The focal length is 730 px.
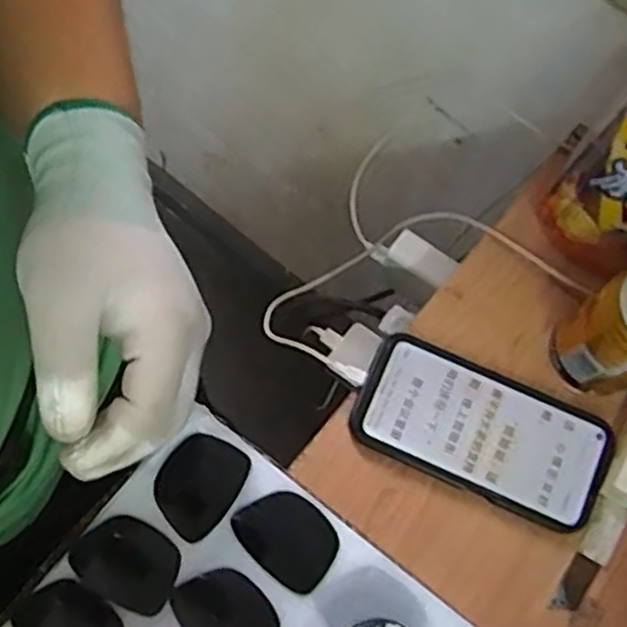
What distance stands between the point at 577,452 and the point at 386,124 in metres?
0.410

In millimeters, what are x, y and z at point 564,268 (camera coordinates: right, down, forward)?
(176, -28, 550)

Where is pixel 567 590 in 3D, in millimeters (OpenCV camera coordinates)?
(163, 181, 476)

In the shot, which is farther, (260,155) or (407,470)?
(260,155)

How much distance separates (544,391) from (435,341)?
0.080 m

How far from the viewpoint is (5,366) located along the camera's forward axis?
0.340 m

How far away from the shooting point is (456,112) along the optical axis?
69.4 cm

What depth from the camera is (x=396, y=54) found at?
26.61 inches

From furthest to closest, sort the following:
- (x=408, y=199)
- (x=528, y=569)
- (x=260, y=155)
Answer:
1. (x=260, y=155)
2. (x=408, y=199)
3. (x=528, y=569)

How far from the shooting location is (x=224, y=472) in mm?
433

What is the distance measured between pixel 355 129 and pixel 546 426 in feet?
1.439

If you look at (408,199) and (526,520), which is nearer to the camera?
(526,520)

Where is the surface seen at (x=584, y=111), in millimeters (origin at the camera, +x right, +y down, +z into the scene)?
(198, -146, 589)

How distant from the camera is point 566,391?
522mm

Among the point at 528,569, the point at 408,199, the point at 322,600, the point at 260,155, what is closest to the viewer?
the point at 322,600

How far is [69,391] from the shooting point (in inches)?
10.80

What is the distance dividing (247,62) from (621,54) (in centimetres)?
44.5

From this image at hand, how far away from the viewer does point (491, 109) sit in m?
0.659

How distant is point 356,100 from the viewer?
78.0 cm

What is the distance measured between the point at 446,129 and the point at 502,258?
0.219 metres

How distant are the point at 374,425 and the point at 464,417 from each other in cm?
6.0

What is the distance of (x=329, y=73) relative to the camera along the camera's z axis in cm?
77.4
